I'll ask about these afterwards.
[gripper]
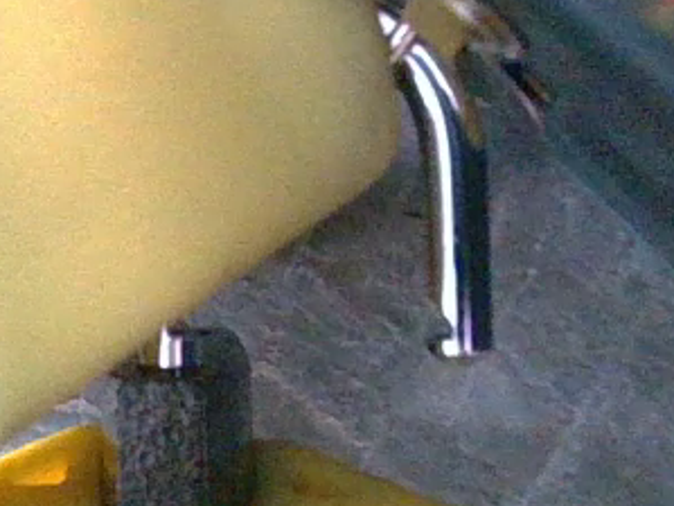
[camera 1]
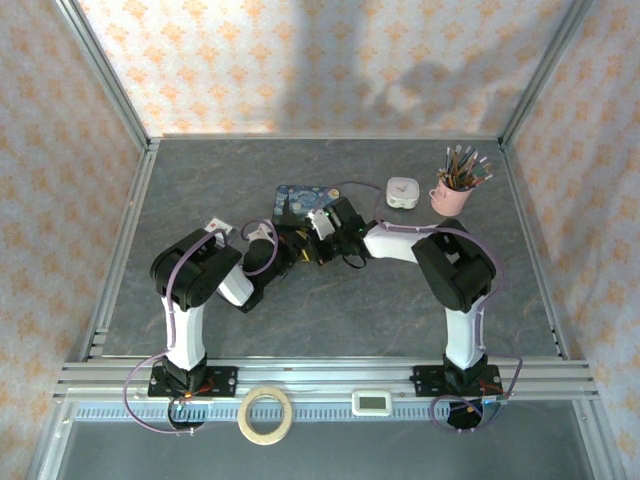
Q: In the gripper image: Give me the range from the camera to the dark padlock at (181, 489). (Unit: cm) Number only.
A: 7.0
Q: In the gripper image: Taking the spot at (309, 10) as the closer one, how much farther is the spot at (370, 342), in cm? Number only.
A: 4.9
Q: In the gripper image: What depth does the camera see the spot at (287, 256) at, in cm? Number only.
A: 11.4
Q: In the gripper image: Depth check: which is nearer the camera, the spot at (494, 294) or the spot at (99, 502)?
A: spot at (99, 502)
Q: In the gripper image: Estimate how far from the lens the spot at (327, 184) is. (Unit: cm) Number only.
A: 6.3
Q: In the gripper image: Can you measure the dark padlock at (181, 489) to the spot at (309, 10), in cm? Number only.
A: 3.8
